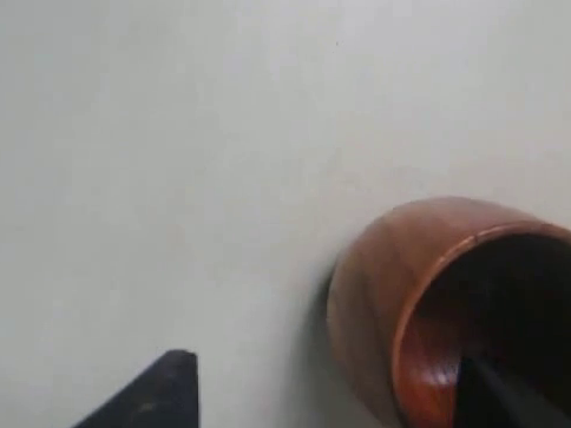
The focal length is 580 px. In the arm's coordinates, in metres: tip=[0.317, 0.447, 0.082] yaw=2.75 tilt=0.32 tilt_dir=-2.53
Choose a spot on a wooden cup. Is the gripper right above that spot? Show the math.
Wooden cup: pixel (450, 278)
Going straight down, the gripper lands at: (284, 304)
Offset right in the image ≈ 0.056 m
Offset up in the image ≈ 0.011 m
Image right, in the arm's axes = (cos(yaw), sin(yaw)) = (cos(2.75), sin(2.75)) = (-0.924, 0.382)
Image up, in the arm's axes = (-sin(yaw), cos(yaw)) = (-0.382, -0.924)
Move = offset right × image right + offset up × image up = 0.056 × (-0.924, 0.382) + 0.011 × (-0.382, -0.924) = (-0.056, 0.011) m
Target = tip + move = (0.317, 0.447) + (-0.056, 0.011) = (0.261, 0.458) m
Distance to move = √((-0.056)² + 0.011²) = 0.057 m
Lined up (within 0.02 m)? 0.057 ≥ 0.02, so no
